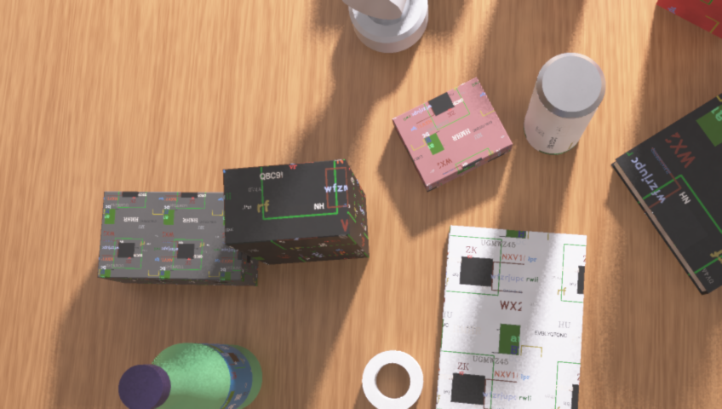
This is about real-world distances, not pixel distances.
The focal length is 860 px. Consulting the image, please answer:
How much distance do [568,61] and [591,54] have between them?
149 millimetres

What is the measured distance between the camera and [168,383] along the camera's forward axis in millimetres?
573

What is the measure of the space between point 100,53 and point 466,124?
372 mm

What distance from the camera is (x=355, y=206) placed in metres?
0.701

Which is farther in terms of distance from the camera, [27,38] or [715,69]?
[27,38]

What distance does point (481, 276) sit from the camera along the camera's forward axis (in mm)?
768

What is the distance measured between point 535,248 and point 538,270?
0.065 ft

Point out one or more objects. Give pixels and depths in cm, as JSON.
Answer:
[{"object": "can", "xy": [564, 102], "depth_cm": 66.3}, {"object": "bottle", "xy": [193, 378], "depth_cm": 62.0}, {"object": "box", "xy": [169, 240], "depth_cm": 74.9}]

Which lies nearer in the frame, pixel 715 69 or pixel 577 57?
pixel 577 57

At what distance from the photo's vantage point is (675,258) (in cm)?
76.5

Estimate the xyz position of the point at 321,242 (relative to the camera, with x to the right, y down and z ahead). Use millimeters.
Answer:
(-31, 30, 672)

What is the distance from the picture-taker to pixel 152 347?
802mm

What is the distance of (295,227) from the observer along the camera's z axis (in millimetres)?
649

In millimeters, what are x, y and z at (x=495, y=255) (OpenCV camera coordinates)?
(121, 45, 770)

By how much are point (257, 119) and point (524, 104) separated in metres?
0.254

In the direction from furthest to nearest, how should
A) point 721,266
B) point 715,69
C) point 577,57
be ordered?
point 715,69, point 721,266, point 577,57

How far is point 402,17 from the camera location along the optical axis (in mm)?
788

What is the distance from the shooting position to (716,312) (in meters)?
0.754
